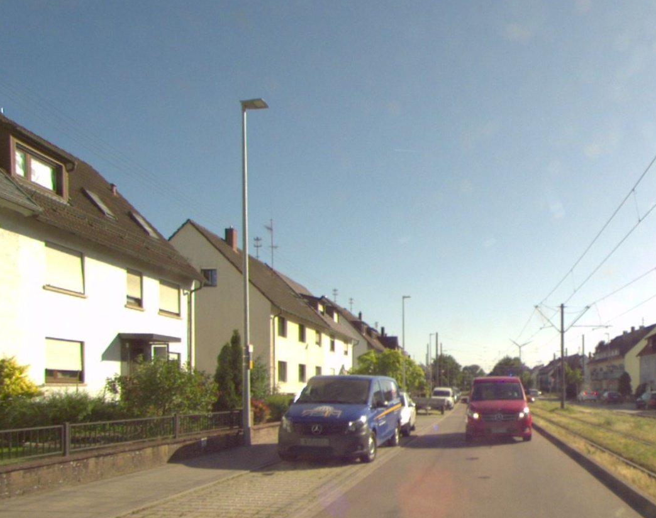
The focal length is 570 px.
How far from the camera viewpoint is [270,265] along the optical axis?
4816 cm

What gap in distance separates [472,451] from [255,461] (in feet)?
17.3

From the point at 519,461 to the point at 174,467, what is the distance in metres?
7.17

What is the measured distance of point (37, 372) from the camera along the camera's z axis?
1787 centimetres

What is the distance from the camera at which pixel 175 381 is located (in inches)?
541

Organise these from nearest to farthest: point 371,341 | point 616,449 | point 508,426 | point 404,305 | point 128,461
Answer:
1. point 128,461
2. point 616,449
3. point 508,426
4. point 404,305
5. point 371,341

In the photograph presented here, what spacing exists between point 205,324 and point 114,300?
14393 millimetres

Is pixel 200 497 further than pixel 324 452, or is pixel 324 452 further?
pixel 324 452

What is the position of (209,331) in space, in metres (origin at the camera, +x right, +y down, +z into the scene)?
(-6.26, 4.35, 35.48)

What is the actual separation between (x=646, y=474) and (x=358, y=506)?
18.3 feet

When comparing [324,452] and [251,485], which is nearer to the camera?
[251,485]

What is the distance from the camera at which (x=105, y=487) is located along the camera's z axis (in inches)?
388

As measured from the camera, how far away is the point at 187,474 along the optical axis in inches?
436

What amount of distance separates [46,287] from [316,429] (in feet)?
34.6

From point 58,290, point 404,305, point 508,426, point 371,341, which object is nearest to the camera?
point 508,426

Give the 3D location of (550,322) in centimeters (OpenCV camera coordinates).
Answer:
(1465, 385, 3594)

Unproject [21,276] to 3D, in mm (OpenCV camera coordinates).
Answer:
(-7551, 743, 17867)

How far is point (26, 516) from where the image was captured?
7.84m

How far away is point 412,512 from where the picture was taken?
7278 millimetres

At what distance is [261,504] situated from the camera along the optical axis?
27.2 feet

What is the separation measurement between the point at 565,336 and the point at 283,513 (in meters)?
32.2

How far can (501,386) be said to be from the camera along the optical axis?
17.2 metres

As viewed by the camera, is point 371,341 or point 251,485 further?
point 371,341
